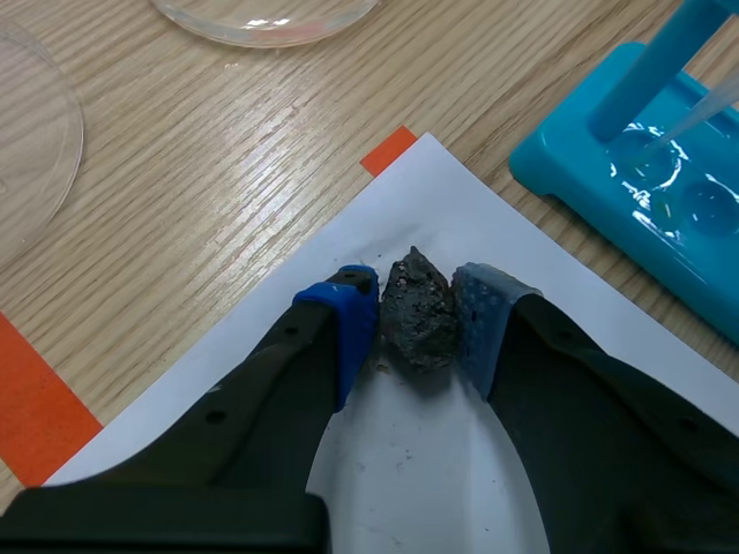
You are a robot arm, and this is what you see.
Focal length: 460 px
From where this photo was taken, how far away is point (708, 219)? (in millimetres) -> Its depth is about 117 mm.
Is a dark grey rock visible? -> Yes.
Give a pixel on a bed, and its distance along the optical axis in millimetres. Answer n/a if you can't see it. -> n/a
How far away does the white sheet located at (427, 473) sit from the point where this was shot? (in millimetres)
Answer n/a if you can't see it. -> It's 107 mm away.
